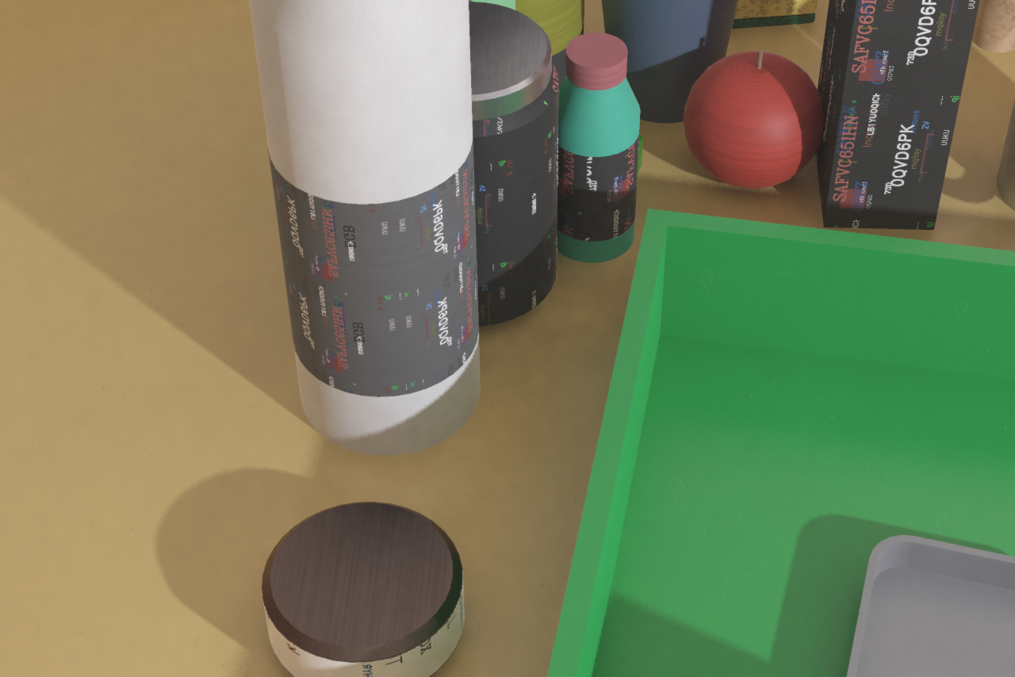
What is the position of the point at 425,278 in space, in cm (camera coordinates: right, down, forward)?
(-3.6, -2.6, 79.6)

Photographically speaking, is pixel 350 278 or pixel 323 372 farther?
pixel 323 372

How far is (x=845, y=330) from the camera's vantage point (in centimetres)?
89.3

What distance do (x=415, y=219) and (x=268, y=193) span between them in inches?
10.02

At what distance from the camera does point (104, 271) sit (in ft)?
3.153

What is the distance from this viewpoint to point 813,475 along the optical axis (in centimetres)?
85.1

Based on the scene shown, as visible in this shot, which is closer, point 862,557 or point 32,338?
point 862,557

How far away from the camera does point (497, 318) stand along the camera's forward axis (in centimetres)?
91.8

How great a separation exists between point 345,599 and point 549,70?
10.40 inches

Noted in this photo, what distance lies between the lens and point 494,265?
0.893 m

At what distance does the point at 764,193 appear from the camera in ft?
3.282

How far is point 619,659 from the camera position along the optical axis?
2.552 feet

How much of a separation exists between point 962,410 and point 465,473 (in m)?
0.240

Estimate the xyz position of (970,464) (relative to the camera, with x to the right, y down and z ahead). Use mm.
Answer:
(215, 59, 854)

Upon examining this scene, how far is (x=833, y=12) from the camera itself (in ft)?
3.154

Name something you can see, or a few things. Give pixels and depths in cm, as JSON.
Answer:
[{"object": "can", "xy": [364, 594], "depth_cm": 76.4}]

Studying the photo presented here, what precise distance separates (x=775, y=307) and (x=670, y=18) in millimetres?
188

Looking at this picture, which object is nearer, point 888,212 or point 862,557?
point 862,557
